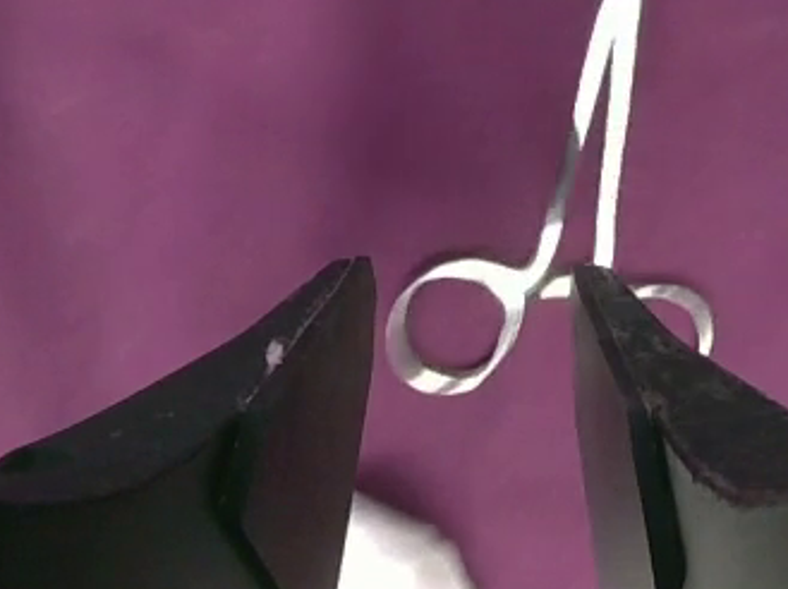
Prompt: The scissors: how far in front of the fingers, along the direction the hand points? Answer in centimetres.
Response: 1.3 centimetres.

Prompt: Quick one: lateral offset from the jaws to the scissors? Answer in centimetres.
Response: Right 0.7 centimetres.

